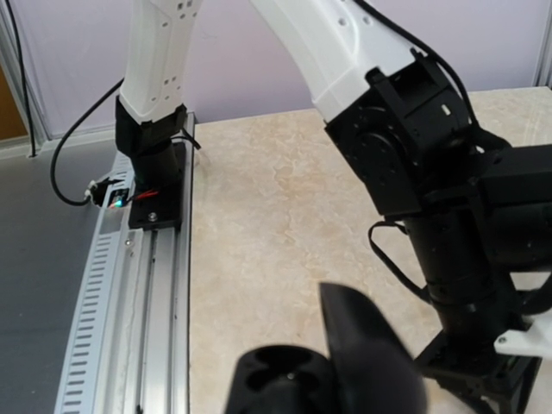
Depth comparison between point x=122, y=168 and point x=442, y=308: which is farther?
Point x=122, y=168
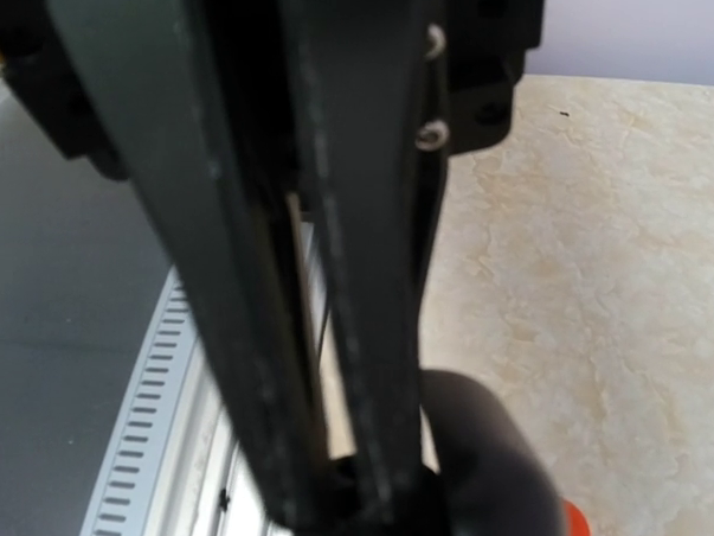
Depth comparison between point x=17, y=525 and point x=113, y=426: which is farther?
Point x=113, y=426
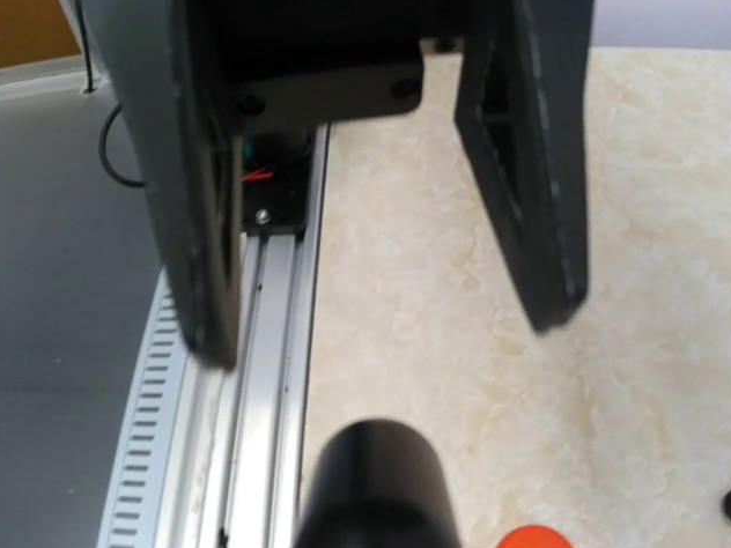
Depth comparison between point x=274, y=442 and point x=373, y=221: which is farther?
Point x=373, y=221
